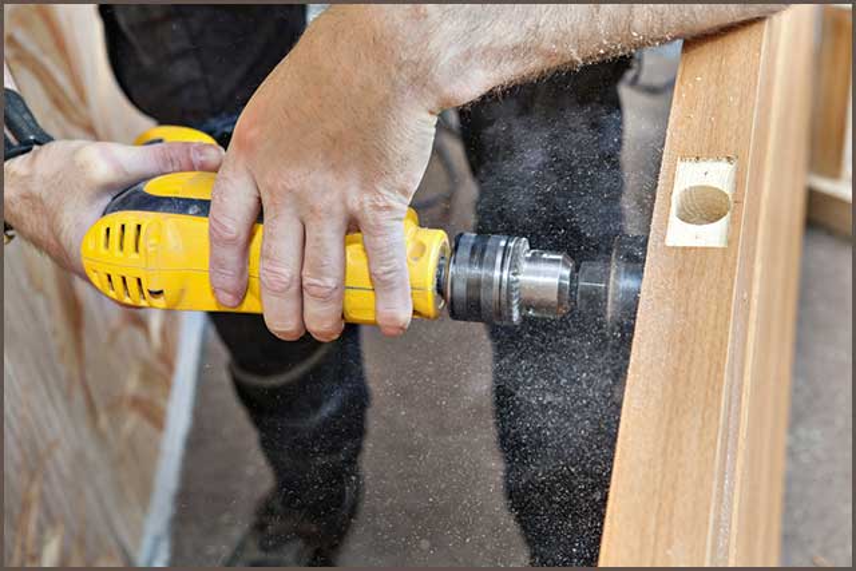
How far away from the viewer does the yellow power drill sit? 74.3 centimetres
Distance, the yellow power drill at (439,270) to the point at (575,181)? 9.1 centimetres
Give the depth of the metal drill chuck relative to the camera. 72.7 centimetres
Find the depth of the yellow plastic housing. 77.0 centimetres
